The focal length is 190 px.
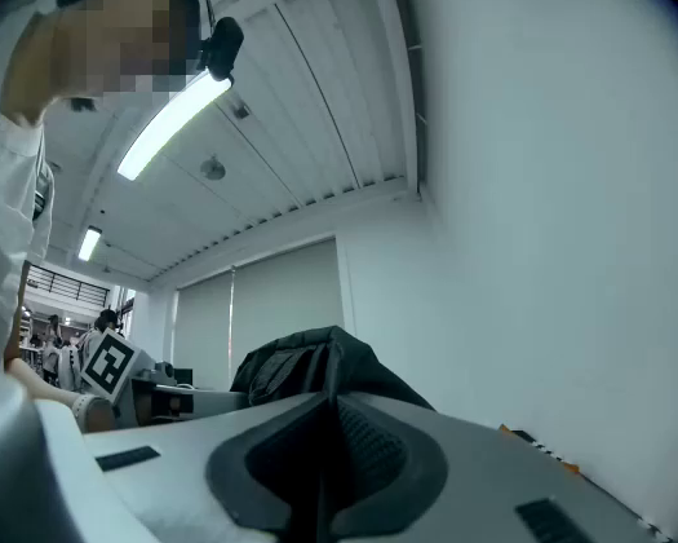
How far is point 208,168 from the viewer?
51.90 inches

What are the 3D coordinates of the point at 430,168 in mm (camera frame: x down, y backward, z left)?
(-917, -1543, -806)

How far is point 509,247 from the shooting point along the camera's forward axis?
0.751m

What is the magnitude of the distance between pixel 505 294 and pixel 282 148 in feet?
5.792

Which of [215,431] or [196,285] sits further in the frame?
[196,285]

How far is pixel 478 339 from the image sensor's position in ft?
3.748

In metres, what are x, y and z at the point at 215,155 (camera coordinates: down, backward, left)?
(-0.934, -1.281, 0.974)

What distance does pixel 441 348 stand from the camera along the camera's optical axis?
1316mm

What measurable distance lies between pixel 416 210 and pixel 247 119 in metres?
1.555

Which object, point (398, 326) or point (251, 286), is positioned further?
point (251, 286)

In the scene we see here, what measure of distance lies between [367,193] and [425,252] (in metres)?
0.811

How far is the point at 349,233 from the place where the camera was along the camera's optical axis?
1856 millimetres

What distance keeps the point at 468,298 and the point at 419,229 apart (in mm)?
717

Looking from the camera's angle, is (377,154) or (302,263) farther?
(302,263)

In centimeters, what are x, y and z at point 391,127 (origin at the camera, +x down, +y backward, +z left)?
(-111.7, -130.7, -40.6)

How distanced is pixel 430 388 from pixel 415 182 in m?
1.739

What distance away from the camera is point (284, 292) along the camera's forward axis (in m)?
2.058

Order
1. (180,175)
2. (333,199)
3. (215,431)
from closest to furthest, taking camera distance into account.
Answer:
1. (215,431)
2. (180,175)
3. (333,199)

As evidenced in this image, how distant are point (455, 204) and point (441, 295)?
696 mm

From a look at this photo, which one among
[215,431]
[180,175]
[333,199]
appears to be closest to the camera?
[215,431]

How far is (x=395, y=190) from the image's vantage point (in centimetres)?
177.4

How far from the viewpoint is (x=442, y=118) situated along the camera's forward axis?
100.5 centimetres

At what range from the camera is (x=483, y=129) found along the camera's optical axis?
2.189 ft
